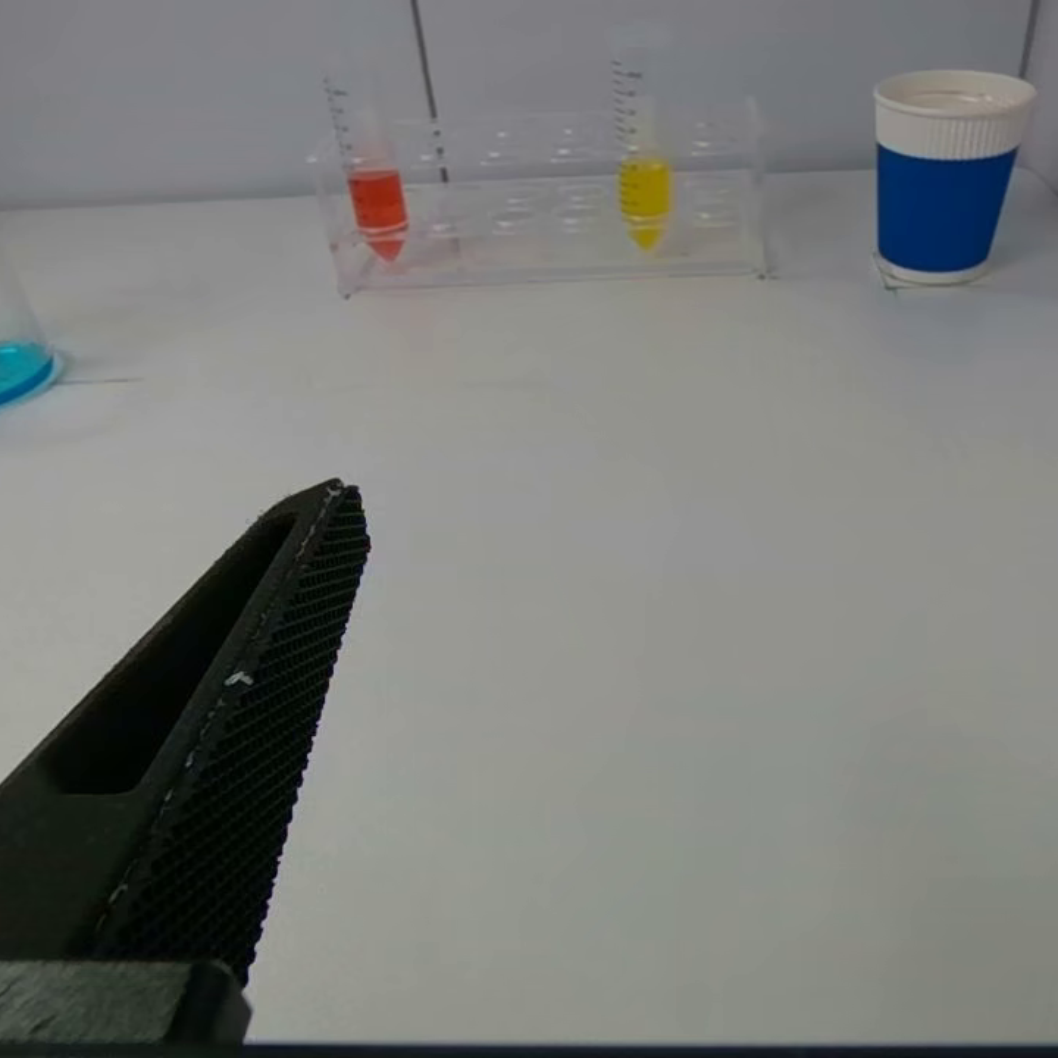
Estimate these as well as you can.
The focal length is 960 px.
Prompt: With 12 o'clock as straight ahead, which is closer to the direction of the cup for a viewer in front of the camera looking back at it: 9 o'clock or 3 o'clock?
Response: 9 o'clock

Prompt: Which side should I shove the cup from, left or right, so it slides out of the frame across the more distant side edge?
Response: right

